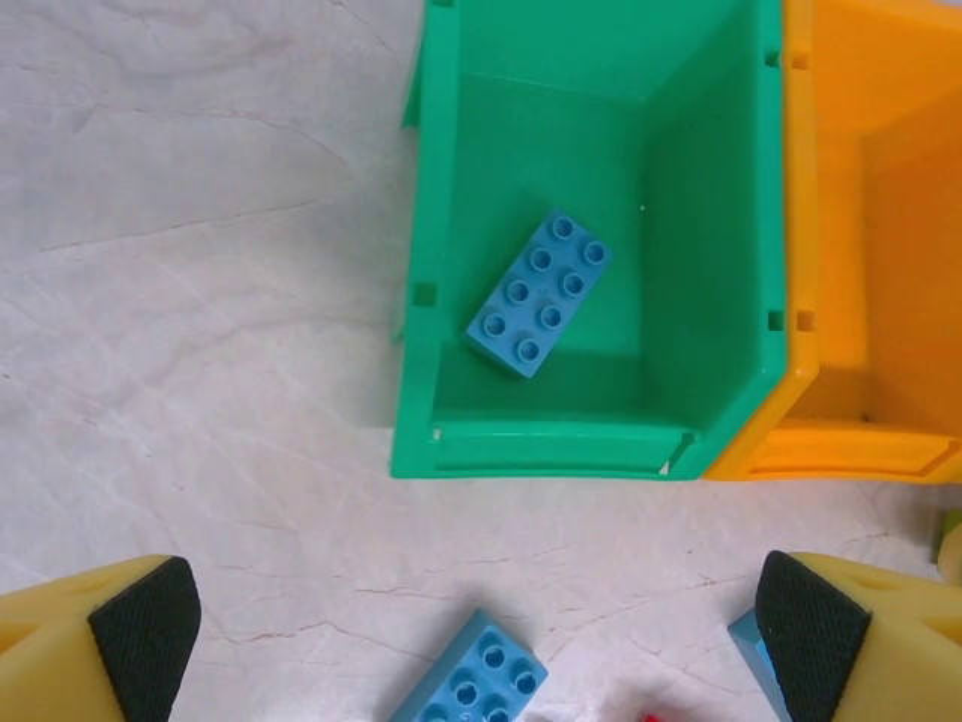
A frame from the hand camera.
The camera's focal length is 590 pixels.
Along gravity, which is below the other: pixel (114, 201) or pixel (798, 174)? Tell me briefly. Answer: Pixel (114, 201) is lower.
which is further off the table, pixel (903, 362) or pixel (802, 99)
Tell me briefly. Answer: It's pixel (802, 99).
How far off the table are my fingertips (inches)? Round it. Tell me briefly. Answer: The tips are 6 in up.
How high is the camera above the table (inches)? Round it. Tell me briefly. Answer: It's 9 in up.
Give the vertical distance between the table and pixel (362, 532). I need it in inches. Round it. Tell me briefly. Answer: It's 0 in up.
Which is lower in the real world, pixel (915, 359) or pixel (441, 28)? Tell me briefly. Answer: It's pixel (915, 359).
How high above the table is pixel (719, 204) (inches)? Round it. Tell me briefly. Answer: It's 2 in up.
